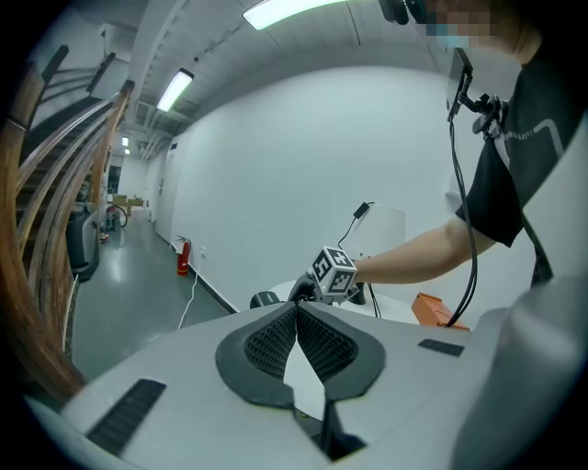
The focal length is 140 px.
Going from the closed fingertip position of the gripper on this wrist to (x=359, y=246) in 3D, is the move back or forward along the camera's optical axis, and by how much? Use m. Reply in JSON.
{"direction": "forward", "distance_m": 0.340}

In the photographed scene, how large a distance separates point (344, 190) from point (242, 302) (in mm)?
1134

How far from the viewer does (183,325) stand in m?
0.827

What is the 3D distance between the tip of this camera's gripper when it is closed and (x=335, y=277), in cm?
18.9

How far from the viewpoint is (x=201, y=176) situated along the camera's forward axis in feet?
4.555

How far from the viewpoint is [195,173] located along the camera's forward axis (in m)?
1.489

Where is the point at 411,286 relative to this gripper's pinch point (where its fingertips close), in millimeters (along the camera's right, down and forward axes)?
(514, 188, 393)

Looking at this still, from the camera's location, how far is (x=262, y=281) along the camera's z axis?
0.951 meters

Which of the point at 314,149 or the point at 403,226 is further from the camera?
the point at 314,149

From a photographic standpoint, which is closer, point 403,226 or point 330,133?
point 403,226

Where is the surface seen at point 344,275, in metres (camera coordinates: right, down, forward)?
(0.104, 0.092, 0.287)

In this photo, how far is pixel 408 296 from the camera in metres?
0.494

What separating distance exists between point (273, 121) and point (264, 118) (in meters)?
0.137

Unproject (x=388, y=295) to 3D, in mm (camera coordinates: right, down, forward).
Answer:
(420, 281, 538)

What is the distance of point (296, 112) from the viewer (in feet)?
2.693

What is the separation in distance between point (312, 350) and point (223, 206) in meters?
1.311

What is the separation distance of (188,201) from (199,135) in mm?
1039

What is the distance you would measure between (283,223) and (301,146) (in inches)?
20.37

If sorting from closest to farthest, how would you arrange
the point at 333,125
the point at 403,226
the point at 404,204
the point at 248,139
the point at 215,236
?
the point at 403,226 < the point at 404,204 < the point at 333,125 < the point at 248,139 < the point at 215,236

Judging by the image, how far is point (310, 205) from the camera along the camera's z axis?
78.6 centimetres

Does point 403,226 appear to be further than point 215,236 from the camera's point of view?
No

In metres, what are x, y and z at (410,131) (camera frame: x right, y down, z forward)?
(0.590, -0.533, 0.497)

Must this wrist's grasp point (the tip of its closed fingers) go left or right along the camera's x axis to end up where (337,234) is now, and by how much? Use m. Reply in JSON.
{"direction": "right", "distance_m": 0.209}

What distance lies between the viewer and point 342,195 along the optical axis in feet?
2.261

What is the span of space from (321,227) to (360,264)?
1.511 ft

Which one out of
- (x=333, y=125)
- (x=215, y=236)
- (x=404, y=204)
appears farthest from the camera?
(x=215, y=236)

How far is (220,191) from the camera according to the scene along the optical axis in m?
1.190
